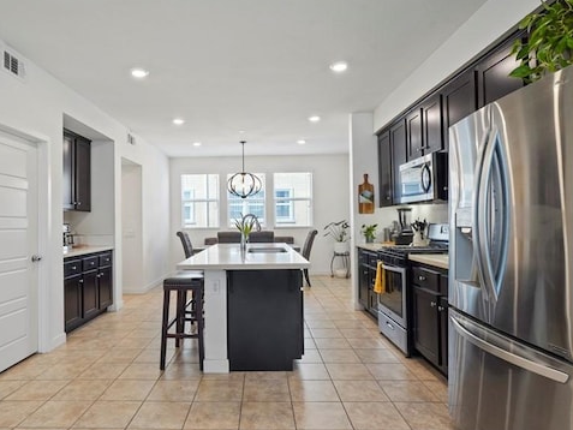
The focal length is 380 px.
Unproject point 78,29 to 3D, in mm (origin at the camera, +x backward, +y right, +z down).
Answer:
(-2821, -1570, -1397)

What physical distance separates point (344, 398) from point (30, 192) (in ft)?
10.6

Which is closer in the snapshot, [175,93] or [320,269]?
[175,93]

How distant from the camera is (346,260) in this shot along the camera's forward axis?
8.65 m

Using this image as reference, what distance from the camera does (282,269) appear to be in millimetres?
3067

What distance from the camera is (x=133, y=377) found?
291cm

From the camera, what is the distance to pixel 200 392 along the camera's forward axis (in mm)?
2671

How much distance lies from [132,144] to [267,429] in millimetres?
5101

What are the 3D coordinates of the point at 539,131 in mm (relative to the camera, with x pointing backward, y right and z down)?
(-1535, 948, -312)

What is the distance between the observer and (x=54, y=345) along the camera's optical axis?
3544 millimetres

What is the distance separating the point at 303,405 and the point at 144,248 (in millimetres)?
4797

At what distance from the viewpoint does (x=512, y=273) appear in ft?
5.41

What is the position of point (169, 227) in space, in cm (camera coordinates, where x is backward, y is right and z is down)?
(-847, -265, 29)

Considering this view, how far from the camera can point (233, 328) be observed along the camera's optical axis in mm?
3076

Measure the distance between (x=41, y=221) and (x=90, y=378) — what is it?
1544 millimetres

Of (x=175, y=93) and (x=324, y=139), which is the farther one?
(x=324, y=139)

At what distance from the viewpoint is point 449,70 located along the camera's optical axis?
3326mm

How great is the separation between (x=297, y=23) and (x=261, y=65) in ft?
2.69

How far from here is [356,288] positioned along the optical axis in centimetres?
532

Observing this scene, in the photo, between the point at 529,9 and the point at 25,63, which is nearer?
the point at 529,9

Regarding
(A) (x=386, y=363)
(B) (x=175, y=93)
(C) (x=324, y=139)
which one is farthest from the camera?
(C) (x=324, y=139)

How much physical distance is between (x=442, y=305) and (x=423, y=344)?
20.3 inches

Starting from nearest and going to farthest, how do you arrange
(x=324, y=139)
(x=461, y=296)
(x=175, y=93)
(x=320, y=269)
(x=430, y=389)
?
(x=461, y=296) → (x=430, y=389) → (x=175, y=93) → (x=324, y=139) → (x=320, y=269)
